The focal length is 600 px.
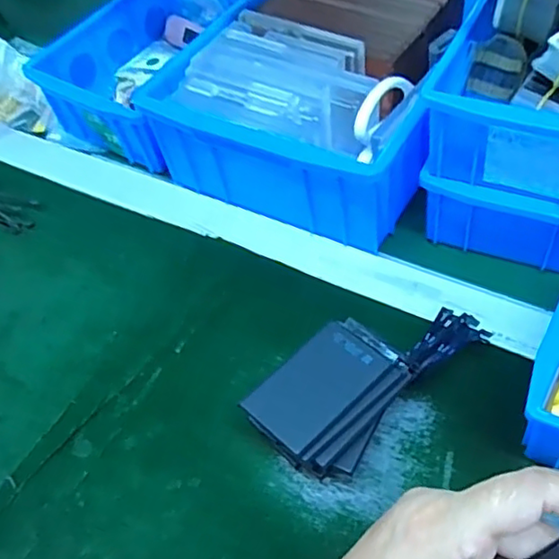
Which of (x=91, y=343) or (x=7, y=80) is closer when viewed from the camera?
(x=91, y=343)

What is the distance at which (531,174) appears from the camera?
377mm

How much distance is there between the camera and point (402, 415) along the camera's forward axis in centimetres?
36.5

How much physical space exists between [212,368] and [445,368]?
6.11 inches

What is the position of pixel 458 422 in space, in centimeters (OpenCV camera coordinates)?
(11.1, 8.9, 35.6)

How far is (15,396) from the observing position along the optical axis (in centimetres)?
41.4

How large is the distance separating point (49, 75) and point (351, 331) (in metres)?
0.373

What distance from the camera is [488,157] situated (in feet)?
1.255

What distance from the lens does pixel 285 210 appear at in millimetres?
478

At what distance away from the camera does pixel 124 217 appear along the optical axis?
52.4 centimetres

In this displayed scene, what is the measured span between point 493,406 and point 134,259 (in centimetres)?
29.3

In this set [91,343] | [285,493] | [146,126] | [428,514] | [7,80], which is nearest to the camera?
[428,514]

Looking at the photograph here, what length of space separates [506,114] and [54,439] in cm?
34.0

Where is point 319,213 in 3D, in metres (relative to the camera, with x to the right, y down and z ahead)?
(0.031, -0.045, 0.457)

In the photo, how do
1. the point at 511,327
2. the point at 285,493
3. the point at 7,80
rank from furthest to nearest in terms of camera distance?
the point at 7,80 > the point at 511,327 > the point at 285,493

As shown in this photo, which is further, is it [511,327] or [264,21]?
[264,21]

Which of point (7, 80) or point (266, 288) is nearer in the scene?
point (266, 288)

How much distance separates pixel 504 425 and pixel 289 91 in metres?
0.283

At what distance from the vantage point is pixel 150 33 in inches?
25.59

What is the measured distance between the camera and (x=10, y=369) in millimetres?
432

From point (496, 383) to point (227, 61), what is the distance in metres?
0.318

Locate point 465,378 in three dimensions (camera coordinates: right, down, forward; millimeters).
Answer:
(121, 65, 377)

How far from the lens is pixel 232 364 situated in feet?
1.330
